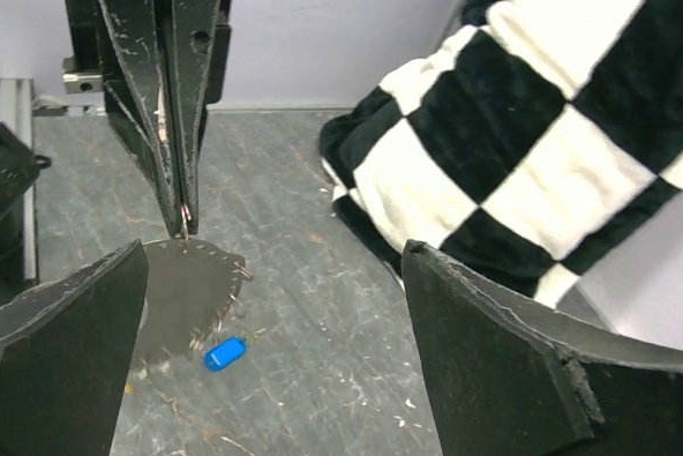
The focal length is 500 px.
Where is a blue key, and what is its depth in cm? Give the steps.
Position in the image: (229, 350)
Endpoints: (207, 365), (243, 341)
Size in the image = √((243 − 207)² + (365 − 341)²) = 43 px
Real size ≈ 4.4 cm
Depth = focal length × real size ÷ size in the image = 500 × 4.4 ÷ 43 = 51.2 cm
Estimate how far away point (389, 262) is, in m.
0.649
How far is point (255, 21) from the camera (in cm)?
79.3
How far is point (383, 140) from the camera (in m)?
0.662
